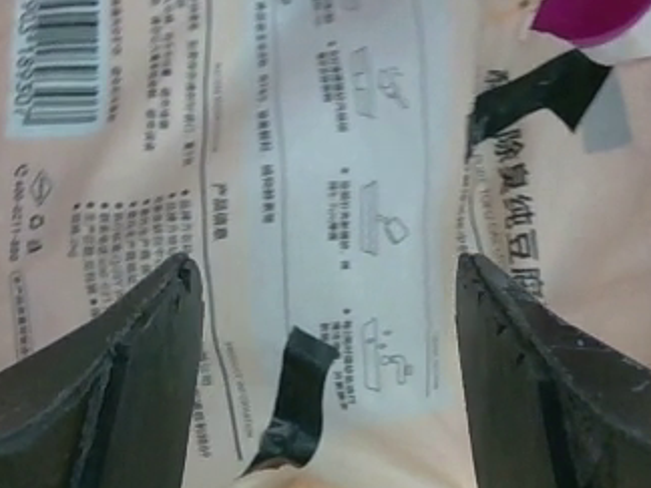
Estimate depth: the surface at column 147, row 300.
Approximately 120 mm.
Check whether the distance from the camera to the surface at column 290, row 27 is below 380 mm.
yes
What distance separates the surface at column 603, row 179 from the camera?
Its depth is about 279 mm.
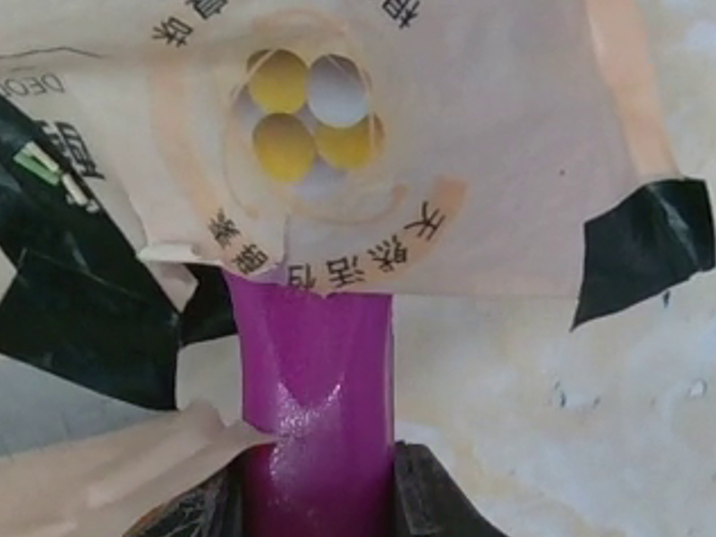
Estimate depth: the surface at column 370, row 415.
Approximately 126 mm.
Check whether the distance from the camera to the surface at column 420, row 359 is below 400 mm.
yes
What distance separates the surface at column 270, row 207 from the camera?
Its depth is about 119 mm.
